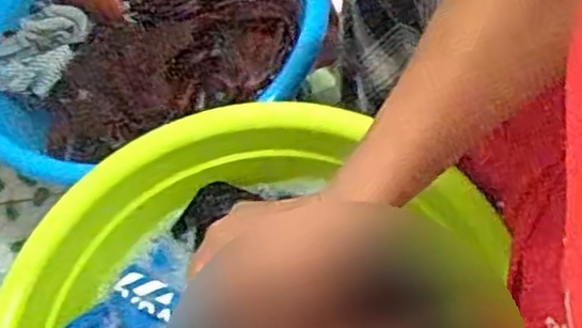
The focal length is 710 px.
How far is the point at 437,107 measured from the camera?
373mm

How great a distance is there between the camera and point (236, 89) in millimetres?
810

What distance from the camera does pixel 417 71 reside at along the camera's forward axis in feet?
1.241

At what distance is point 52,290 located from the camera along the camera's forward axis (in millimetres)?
547

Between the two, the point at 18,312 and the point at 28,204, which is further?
the point at 28,204

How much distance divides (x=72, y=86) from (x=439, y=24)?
22.86 inches

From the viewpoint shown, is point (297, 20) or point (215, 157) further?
point (297, 20)

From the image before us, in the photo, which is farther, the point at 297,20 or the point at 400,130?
the point at 297,20

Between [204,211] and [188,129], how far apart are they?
8.6 centimetres

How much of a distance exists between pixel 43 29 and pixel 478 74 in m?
0.664

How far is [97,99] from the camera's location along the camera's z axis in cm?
81.9

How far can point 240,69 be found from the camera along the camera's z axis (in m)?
0.812

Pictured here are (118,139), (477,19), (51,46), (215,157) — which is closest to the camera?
(477,19)

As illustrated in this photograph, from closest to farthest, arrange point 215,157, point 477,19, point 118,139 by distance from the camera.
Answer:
1. point 477,19
2. point 215,157
3. point 118,139

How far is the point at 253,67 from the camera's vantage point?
811 millimetres

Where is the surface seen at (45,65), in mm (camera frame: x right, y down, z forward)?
(-292, -117, 861)

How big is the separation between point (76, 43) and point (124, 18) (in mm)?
66

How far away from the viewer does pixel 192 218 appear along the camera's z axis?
2.059 ft

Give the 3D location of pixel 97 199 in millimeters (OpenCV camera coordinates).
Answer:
(-151, 28, 565)

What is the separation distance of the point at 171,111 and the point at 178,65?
0.055m

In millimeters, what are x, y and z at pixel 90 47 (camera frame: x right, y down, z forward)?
(-241, -140, 865)

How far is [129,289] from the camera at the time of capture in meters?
0.595

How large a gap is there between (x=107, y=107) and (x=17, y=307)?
330mm
